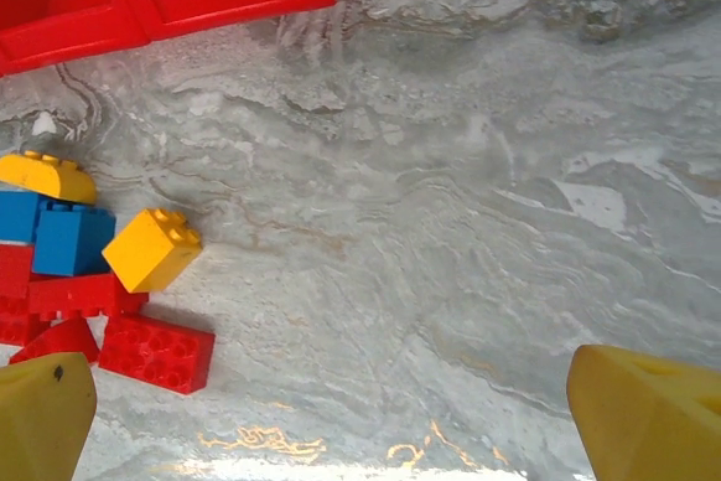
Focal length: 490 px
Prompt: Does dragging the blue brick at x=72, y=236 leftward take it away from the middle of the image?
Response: yes

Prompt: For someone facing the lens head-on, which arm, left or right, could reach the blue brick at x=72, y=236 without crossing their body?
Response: right

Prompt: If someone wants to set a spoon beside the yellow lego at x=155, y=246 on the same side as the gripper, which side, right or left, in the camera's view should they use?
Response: right

